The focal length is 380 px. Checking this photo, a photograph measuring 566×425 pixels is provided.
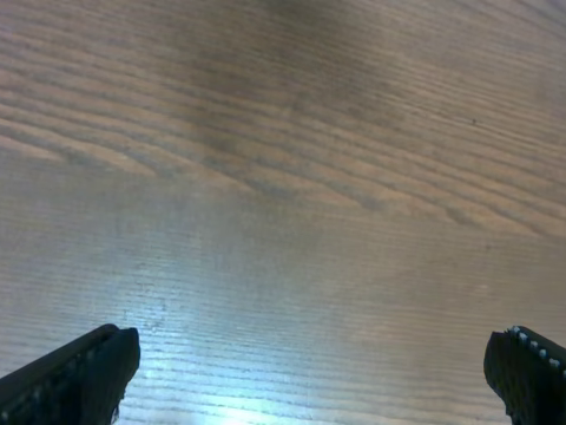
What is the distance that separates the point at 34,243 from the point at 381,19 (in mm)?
314

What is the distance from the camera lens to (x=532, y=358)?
0.08m

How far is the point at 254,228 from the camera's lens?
0.30m

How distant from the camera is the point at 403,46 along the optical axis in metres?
0.32

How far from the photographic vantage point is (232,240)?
0.30 m

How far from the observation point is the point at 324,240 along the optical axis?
12.15 inches

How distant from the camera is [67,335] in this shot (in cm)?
27.9

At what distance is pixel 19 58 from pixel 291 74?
0.19 meters

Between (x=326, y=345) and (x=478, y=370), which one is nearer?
(x=326, y=345)

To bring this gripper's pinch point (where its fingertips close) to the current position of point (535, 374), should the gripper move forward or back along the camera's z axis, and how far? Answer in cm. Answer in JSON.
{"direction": "back", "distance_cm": 1.8}

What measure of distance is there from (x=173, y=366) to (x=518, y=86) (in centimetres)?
38.1

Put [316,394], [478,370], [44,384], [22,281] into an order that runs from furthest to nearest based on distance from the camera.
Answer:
1. [478,370]
2. [316,394]
3. [22,281]
4. [44,384]

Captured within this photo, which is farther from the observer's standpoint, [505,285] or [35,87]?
[505,285]

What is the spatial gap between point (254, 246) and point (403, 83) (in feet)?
0.61

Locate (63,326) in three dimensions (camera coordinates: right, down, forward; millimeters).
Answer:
(-152, 79, 279)

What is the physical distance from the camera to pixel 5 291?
27.3cm

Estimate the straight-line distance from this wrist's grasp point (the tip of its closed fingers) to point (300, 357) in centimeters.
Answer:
22.6

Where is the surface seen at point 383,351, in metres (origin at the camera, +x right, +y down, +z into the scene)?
(0.086, 0.117, 0.318)

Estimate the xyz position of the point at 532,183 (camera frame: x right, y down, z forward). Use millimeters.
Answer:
(235, -27, 340)

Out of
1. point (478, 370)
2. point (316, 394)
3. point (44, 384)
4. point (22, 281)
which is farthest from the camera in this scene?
point (478, 370)

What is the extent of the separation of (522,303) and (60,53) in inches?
16.96

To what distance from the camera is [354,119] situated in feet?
1.02

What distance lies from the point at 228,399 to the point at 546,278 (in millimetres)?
308

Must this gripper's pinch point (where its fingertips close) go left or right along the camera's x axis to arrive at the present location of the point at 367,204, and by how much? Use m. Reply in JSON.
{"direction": "right", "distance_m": 0.063}

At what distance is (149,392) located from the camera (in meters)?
0.29

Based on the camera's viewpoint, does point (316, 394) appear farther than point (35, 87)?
Yes

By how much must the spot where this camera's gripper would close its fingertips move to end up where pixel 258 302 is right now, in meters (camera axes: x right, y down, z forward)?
(-0.025, 0.036, 0.205)
